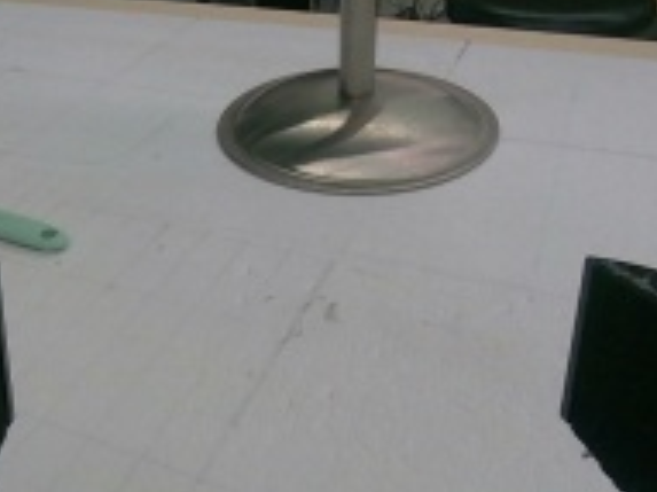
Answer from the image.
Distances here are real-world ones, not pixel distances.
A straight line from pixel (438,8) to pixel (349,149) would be 212.8 centimetres long.
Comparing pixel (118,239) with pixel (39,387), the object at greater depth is pixel (118,239).
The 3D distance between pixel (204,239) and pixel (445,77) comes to 21.3 centimetres.
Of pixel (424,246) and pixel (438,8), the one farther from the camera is pixel (438,8).
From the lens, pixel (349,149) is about 38.0 centimetres away.
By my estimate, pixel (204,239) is 32.4 centimetres from the camera.
